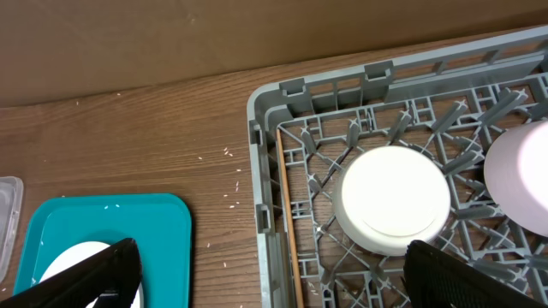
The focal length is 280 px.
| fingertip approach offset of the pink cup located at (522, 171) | 147 millimeters |
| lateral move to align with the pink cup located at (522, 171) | right: 224 millimeters |
